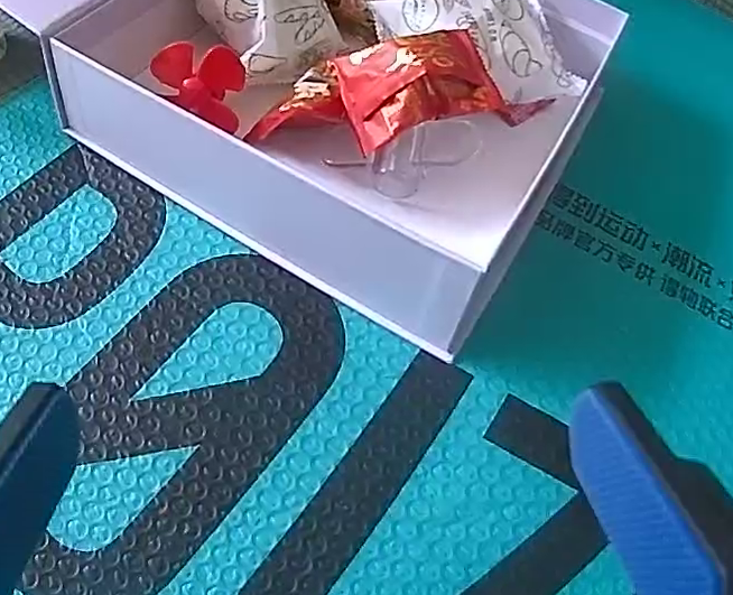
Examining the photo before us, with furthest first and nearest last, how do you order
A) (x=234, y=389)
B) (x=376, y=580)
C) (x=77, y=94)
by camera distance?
1. (x=77, y=94)
2. (x=234, y=389)
3. (x=376, y=580)

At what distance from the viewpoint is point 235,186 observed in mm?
279

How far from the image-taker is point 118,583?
0.217 metres

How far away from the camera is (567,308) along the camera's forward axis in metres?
0.303

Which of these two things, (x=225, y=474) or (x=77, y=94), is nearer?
(x=225, y=474)

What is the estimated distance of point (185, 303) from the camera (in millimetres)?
285

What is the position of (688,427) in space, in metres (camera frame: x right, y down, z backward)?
(0.140, 0.060, -0.275)

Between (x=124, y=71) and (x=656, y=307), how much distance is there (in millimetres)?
298

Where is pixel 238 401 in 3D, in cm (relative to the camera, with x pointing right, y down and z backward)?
(-4.9, 4.1, -26.3)

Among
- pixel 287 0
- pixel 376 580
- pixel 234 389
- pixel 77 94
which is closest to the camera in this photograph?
pixel 376 580

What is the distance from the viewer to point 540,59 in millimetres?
331

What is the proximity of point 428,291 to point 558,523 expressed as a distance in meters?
0.103

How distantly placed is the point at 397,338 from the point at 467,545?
0.296 ft

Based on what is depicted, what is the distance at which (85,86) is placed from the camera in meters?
0.290

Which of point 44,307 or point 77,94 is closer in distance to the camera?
point 44,307

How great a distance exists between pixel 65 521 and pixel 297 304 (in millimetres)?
130

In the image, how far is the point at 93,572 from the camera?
218 mm

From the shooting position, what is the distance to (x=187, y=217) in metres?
0.309

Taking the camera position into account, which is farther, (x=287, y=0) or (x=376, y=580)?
(x=287, y=0)

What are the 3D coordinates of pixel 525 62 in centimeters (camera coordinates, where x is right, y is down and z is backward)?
(8.2, -11.8, -33.0)

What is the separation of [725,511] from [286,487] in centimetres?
18.7

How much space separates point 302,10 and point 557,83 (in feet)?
0.461

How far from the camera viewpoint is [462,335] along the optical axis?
279mm
